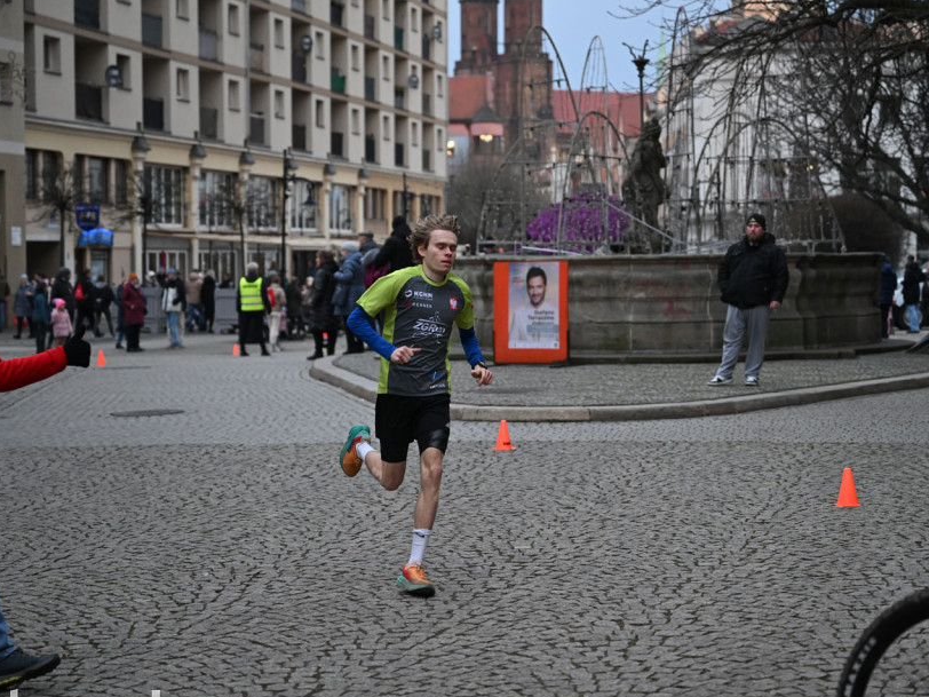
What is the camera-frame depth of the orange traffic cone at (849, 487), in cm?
968.0
